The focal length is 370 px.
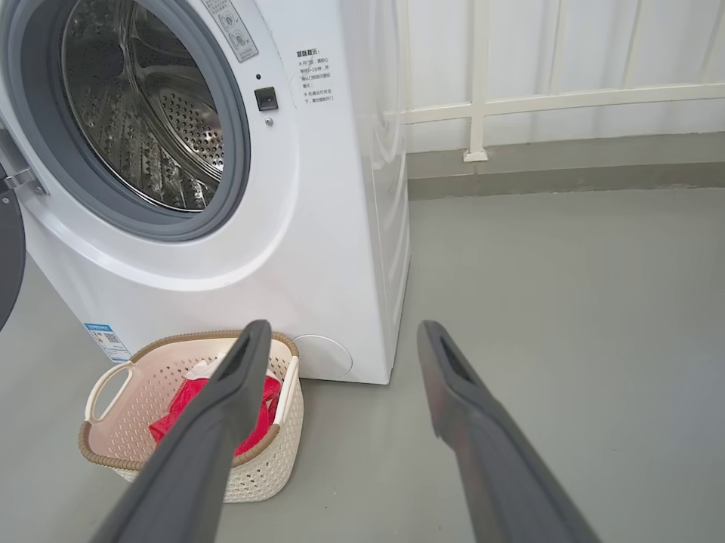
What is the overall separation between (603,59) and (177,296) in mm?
1393

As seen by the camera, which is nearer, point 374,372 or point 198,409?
point 198,409

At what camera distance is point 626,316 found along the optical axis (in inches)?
30.16

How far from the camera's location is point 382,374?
634mm

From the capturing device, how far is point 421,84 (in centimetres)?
132.8

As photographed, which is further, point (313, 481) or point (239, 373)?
point (313, 481)

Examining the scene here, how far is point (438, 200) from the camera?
1.325m

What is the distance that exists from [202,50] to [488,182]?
1039mm

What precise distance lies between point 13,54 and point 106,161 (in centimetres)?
19.6

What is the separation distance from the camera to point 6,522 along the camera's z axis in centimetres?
51.6

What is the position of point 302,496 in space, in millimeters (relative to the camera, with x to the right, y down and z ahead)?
(-90, 338, 524)

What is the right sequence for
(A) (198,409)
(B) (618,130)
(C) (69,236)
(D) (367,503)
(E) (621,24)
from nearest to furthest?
(A) (198,409)
(D) (367,503)
(C) (69,236)
(E) (621,24)
(B) (618,130)

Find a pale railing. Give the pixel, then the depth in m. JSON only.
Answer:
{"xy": [605, 93], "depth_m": 1.238}

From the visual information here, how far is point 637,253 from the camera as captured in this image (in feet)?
3.058

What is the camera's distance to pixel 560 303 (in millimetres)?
819

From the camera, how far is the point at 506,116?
1.420 m

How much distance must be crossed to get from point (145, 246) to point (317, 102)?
380mm

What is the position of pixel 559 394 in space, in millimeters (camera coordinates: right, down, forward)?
(327, 206, 632)
